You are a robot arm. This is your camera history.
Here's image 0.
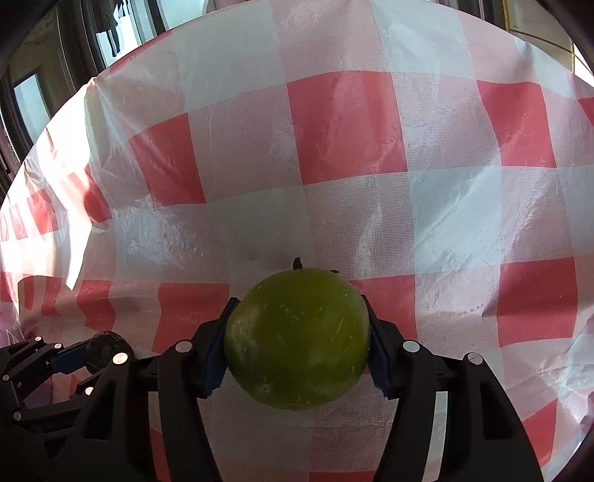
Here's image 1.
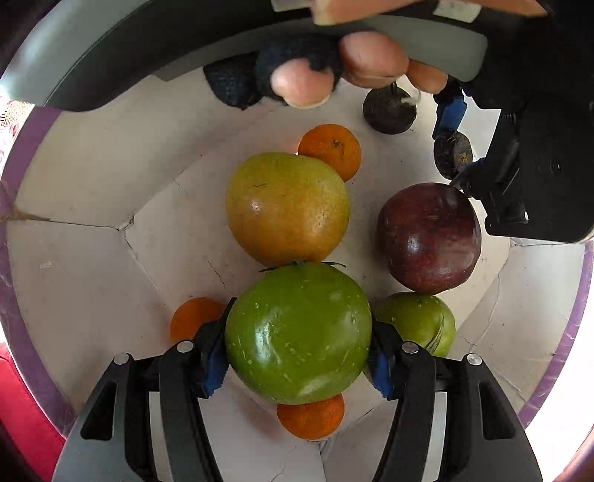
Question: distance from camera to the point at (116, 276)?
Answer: 4.2 inches

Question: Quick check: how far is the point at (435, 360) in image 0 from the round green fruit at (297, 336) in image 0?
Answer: 2.0 inches

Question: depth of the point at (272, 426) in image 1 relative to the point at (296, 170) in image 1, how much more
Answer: 1.5 inches

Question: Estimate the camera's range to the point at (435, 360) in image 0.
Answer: 2.4 inches

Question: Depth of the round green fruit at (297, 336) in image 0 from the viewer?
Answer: 2.8 inches

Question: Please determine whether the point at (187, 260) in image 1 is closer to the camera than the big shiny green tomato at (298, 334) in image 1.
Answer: no

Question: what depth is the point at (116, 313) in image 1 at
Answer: 3.6 inches

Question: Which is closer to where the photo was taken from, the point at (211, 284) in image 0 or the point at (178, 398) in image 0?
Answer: the point at (178, 398) in image 0

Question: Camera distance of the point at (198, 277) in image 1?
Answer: 5.4 inches

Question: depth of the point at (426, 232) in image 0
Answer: 5.9 inches

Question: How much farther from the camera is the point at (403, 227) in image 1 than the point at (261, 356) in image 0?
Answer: 1.5 inches

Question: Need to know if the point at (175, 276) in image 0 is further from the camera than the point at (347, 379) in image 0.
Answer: yes

